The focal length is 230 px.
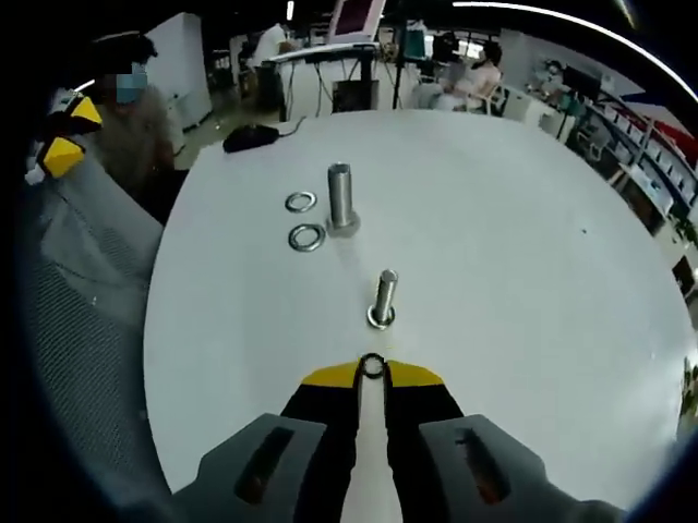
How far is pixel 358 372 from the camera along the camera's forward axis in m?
0.094

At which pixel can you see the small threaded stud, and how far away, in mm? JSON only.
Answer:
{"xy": [384, 296], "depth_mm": 126}

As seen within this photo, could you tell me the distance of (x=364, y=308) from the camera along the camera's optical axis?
16.7cm

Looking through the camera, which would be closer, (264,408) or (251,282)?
(264,408)

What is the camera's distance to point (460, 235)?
21.6cm

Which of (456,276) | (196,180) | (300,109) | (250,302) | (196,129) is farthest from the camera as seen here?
(196,129)

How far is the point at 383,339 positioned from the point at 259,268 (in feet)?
0.397

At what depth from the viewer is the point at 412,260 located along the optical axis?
7.69 inches

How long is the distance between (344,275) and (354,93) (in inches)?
83.85

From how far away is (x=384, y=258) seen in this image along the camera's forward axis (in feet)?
0.643

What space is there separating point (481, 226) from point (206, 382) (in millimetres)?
297

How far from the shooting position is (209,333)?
0.145 m

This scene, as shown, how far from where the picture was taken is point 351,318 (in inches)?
6.36

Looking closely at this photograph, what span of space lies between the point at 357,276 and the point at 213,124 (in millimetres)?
3933

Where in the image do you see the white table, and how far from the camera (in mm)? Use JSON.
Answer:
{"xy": [524, 272], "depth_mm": 188}

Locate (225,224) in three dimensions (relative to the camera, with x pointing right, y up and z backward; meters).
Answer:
(-0.156, 0.037, -0.220)

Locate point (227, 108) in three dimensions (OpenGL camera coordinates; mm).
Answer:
(-2623, 2862, -3066)

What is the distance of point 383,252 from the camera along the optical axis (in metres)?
0.201

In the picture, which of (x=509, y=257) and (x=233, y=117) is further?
(x=233, y=117)
